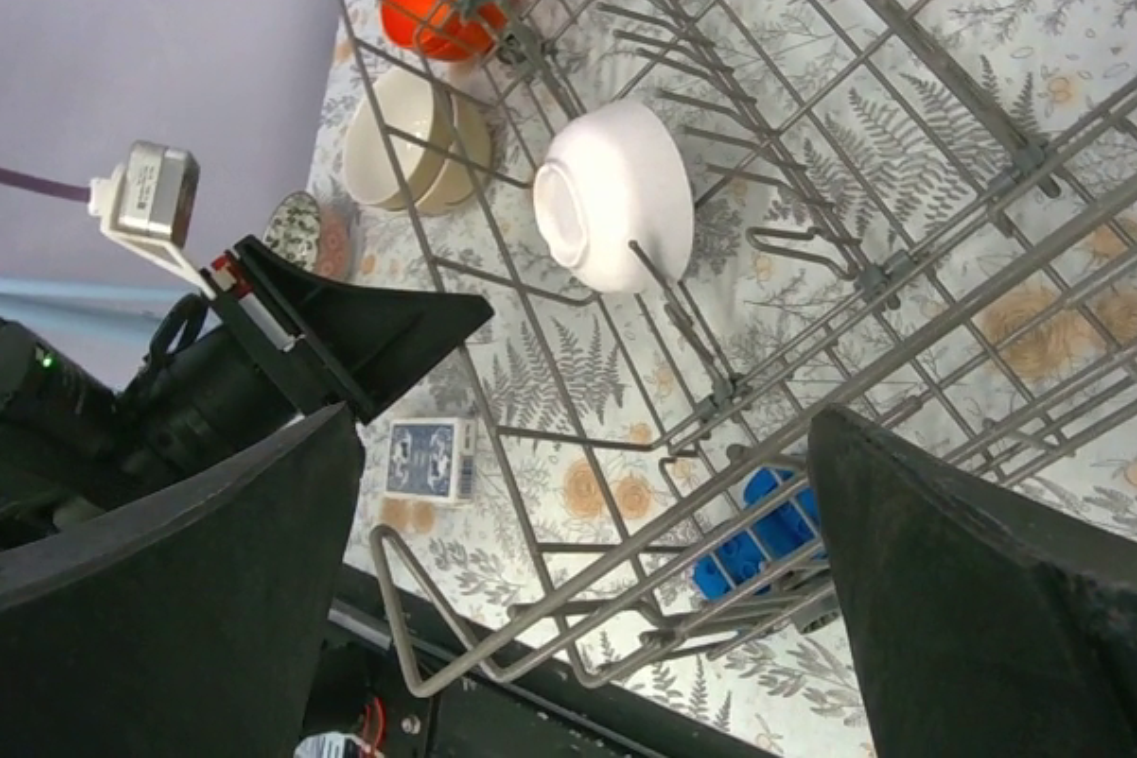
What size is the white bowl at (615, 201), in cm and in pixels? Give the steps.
Physical size ≈ 9.8 cm
Edges: (583, 115), (644, 290)
Size in the image = √((644 - 583)² + (290 - 115)²) = 185 px
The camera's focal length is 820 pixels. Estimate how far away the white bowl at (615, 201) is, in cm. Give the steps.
Depth = focal length · physical size / size in the image = 820 · 9.8 / 185 = 43.4 cm
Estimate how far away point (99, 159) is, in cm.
79.8
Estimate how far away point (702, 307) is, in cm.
51.9
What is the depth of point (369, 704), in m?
0.647
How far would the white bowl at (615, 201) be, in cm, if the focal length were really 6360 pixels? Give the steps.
Depth = focal length · physical size / size in the image = 6360 · 9.8 / 185 = 336.9 cm
